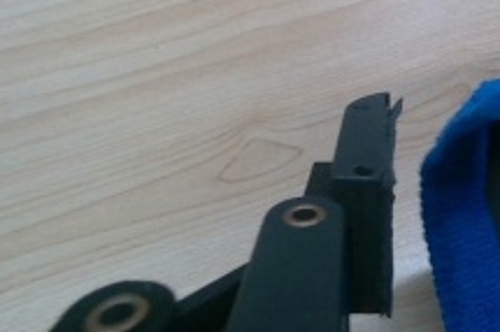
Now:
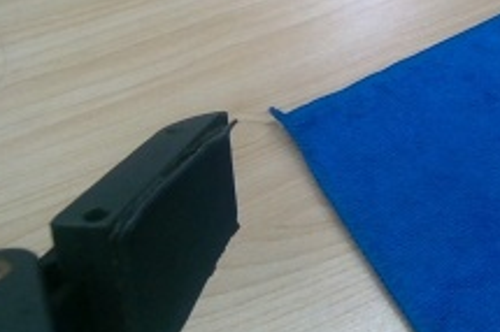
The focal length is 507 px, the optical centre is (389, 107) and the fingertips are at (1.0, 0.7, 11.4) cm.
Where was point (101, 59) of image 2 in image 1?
[92, 32]
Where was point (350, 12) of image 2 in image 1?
out of view
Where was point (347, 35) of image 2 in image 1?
[406, 30]
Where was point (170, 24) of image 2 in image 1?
out of view
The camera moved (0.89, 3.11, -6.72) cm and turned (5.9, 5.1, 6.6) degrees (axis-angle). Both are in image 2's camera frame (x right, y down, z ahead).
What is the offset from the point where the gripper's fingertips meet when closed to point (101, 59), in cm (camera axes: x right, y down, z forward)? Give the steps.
In image 1: (92, 32)
Lens distortion: small
With the camera's turn undone = (92, 32) rotated by (-5.9, -5.1, -6.6) degrees = (26, 121)
Disparity in x = 26 - 101 = -75 px
Pixels from centre = 26 - 389 = -363 px
Depth = (focal length * move right - pixels from centre * move ahead) / disparity = (507 * 0.89 - (-363) * (-6.72)) / (-75) = (451.23 - 2439.36) / (-75) = -1988.13 / (-75) = 26.5 cm
Right of the camera = (x - centre x) * depth / focal length = (101 - 389) * 26.5 / 507 = -15.1 cm
Down from the camera = (y - centre y) * depth / focal length = (59 - 107) * 26.5 / 507 = -2.5 cm
From the fingertips = (right, down, depth) - fingertips = (-15.1, -2.5, 26.5) - (1.0, 0.7, 11.4) = (-16.1, -3.2, 15.1) cm
If I closed now, would that point be between the fingertips? no
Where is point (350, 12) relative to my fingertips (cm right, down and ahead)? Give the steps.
In image 1: out of view, so can't triangulate
Estimated depth ≈ 31.0 cm
Right of the camera = (x - centre x) * depth / focal length = (350 - 389) * 31.0 / 507 = -2.4 cm
Down from the camera = (y - centre y) * depth / focal length = (12 - 107) * 31.0 / 507 = -5.8 cm
From the fingertips = (right, down, depth) - fingertips = (-2.4, -5.8, 31.0) - (1.0, 0.7, 11.4) = (-3.4, -6.5, 19.6) cm
If I closed now, would that point be between the fingertips? no
